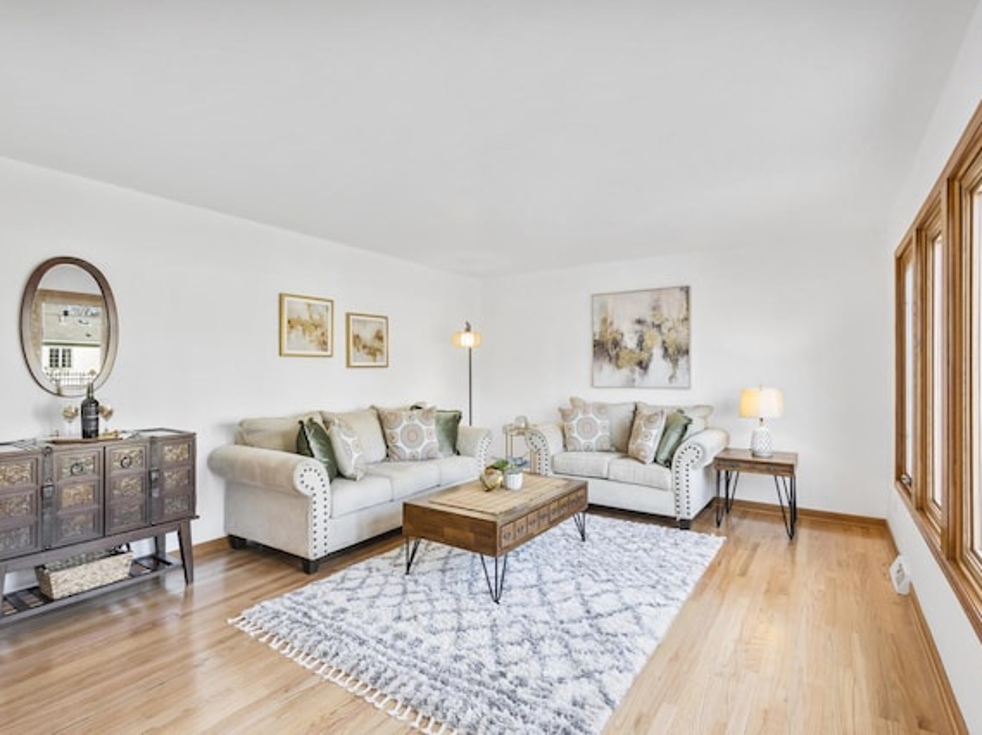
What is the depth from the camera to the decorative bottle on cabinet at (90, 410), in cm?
301.4
